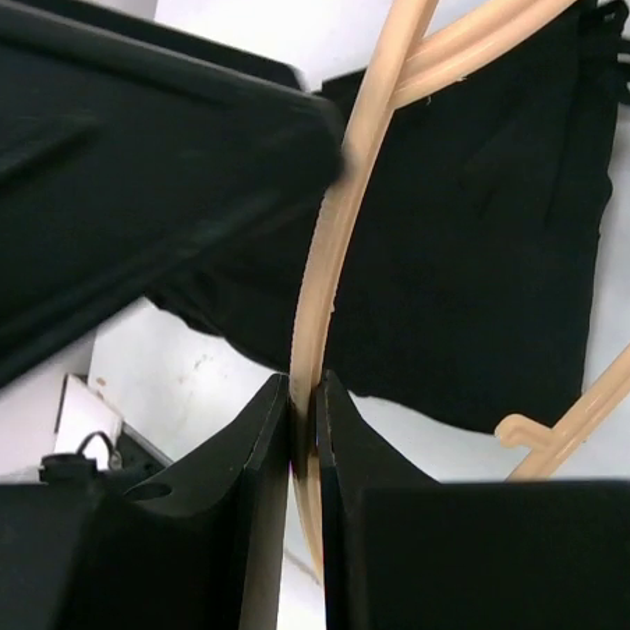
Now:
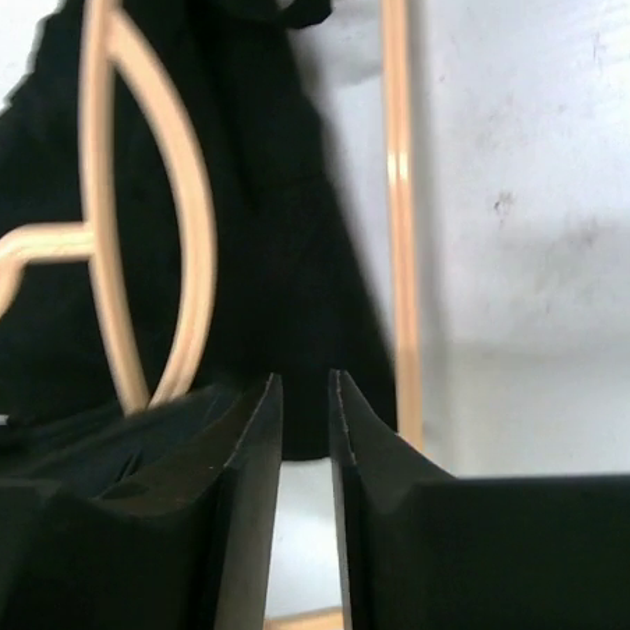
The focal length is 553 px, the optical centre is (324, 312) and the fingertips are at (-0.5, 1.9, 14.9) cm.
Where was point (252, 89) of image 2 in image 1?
[584, 145]
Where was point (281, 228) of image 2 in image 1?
[553, 249]
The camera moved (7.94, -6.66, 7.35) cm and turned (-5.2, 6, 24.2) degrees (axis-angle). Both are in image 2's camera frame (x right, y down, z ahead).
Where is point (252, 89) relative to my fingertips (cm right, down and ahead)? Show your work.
In image 1: (584, 145)
Lens distortion: small
With the camera's turn undone = (584, 145) rotated by (5.2, -6, -24.2) degrees = (426, 15)
Parallax in x = 426 − 252 = 174 px
Pixels from centre = 426 − 324 = 102 px
Depth = (focal length × move right − pixels from centre × move ahead) ÷ parallax = (553 × 7.94 − 102 × 7.35) ÷ 174 = (4390.82 − 749.7) ÷ 174 = 3641.12 ÷ 174 = 20.9 cm
Right of the camera = (x − centre x) × depth ÷ focal length = (252 − 324) × 20.9 ÷ 553 = -2.7 cm
Down from the camera = (y − centre y) × depth ÷ focal length = (89 − 312) × 20.9 ÷ 553 = -8.4 cm
Offset = (right, down, depth) − fingertips = (-2.7, -8.4, 20.9) − (-0.5, 1.9, 14.9) = (-2.2, -10.3, 6.0) cm
Would closing now pinch that exact spot? no
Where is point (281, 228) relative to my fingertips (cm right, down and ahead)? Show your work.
In image 1: (553, 249)
Lens distortion: small
With the camera's turn undone = (553, 249) rotated by (5.2, -6, -24.2) degrees = (438, 126)
Parallax in x = 438 − 281 = 157 px
Pixels from centre = 438 − 324 = 114 px
Depth = (focal length × move right − pixels from centre × move ahead) ÷ parallax = (553 × 7.94 − 114 × 7.35) ÷ 157 = (4390.82 − 837.9) ÷ 157 = 3552.92 ÷ 157 = 22.6 cm
Right of the camera = (x − centre x) × depth ÷ focal length = (281 − 324) × 22.6 ÷ 553 = -1.8 cm
Down from the camera = (y − centre y) × depth ÷ focal length = (228 − 312) × 22.6 ÷ 553 = -3.4 cm
Offset = (right, down, depth) − fingertips = (-1.8, -3.4, 22.6) − (-0.5, 1.9, 14.9) = (-1.3, -5.3, 7.7) cm
Would closing now pinch that exact spot? no
